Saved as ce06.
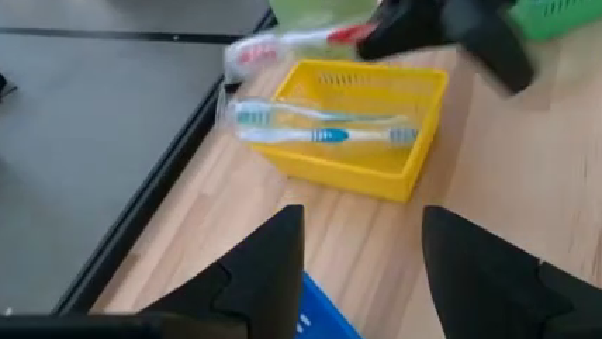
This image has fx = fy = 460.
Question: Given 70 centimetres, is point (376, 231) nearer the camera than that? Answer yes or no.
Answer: yes

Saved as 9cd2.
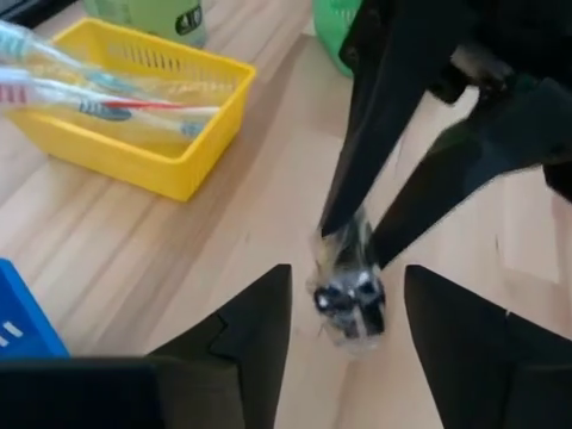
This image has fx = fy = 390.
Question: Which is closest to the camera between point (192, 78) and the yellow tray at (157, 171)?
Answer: the yellow tray at (157, 171)

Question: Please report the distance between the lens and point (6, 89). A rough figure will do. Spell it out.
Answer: twenty-five centimetres

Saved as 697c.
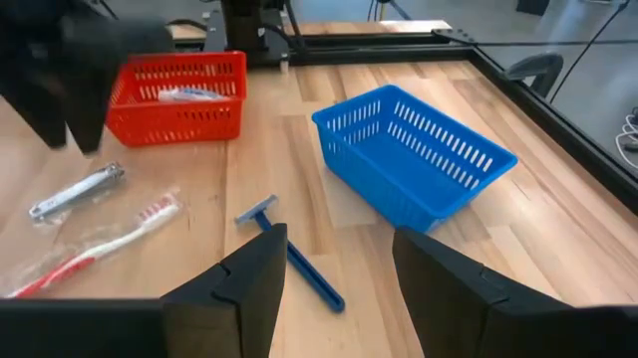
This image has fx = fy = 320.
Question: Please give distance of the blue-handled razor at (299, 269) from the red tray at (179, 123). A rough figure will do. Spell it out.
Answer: twenty centimetres

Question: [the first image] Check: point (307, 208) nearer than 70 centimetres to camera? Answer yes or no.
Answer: yes

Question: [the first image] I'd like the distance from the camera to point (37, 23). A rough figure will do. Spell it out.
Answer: three hundred twenty-two centimetres

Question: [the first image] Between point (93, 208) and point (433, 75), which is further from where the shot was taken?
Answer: point (93, 208)

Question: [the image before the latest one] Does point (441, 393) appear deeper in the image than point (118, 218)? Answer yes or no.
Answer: no

